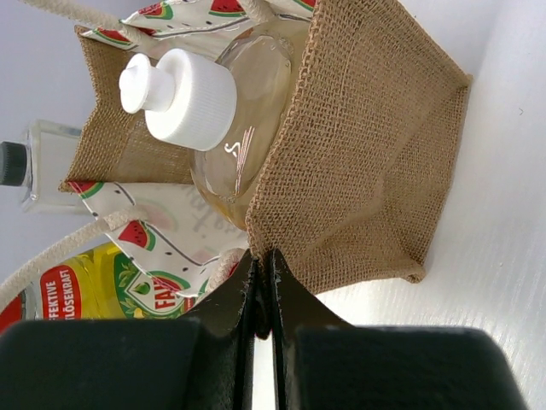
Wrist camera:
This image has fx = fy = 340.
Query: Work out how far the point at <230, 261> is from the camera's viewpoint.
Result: 16.0 centimetres.
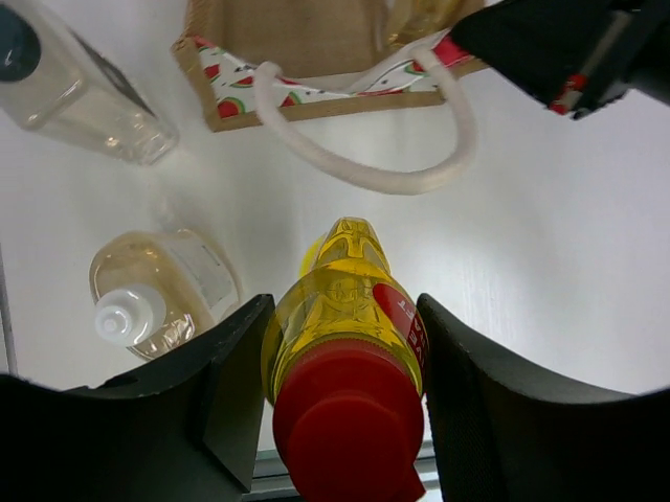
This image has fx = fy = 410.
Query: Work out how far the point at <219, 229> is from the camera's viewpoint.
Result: 38.2 centimetres.
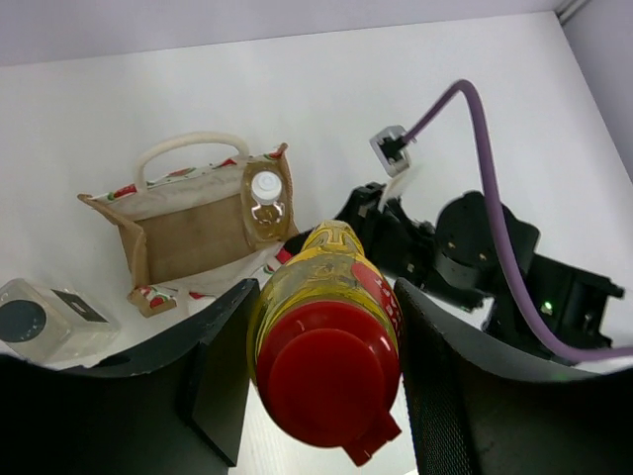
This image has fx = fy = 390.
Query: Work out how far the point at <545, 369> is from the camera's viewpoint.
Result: 6.6 centimetres.
